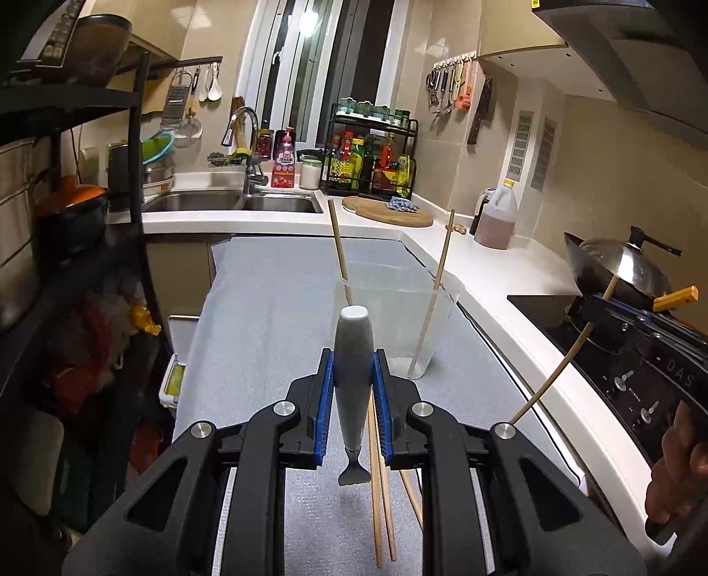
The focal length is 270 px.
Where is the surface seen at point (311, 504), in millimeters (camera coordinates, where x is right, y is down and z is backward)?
(-41, 209, -199)

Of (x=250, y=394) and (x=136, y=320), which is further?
(x=136, y=320)

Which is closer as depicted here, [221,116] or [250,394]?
[250,394]

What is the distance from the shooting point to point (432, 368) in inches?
15.60

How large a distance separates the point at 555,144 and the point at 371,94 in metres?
0.910

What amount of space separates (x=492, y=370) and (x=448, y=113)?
975 millimetres

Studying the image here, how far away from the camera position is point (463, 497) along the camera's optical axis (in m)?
0.041

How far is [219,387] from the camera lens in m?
0.300

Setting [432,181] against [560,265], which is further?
[432,181]

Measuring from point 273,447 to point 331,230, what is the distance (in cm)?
74.8

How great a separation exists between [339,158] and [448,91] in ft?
1.811

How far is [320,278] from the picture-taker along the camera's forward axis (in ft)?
1.909

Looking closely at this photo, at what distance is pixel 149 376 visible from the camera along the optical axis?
0.609 meters

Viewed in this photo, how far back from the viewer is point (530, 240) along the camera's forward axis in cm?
93.5

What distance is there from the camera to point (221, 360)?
1.115 feet

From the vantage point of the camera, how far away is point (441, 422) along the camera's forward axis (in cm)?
6.8

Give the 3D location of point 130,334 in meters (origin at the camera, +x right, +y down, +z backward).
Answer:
(-0.740, 0.152, -0.662)

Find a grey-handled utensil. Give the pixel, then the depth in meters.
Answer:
[352,354], 0.103 meters
